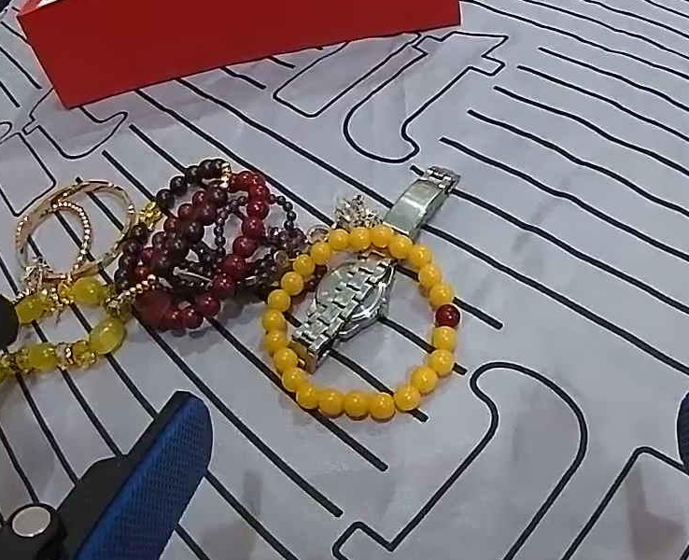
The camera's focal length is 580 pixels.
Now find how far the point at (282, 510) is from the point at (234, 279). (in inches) Around 3.0 inches.
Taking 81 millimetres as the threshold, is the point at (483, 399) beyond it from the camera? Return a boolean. true
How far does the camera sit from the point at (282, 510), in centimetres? 15.6 centimetres, roughly.
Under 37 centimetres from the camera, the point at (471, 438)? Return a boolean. true
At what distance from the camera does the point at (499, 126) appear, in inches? Close to 8.7 inches.
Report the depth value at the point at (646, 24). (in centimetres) Maybe 24.1 centimetres.
